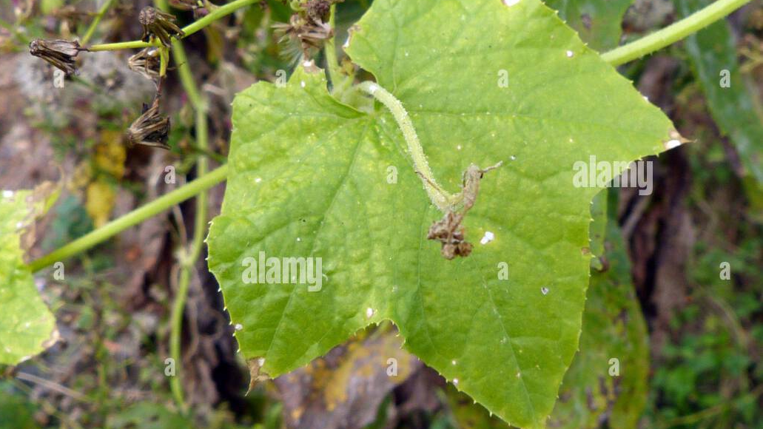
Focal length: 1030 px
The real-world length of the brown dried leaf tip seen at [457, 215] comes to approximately 18 millimeters.
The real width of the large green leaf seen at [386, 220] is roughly 100 millimeters.
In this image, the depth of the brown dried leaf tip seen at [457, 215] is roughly 195 millimeters.
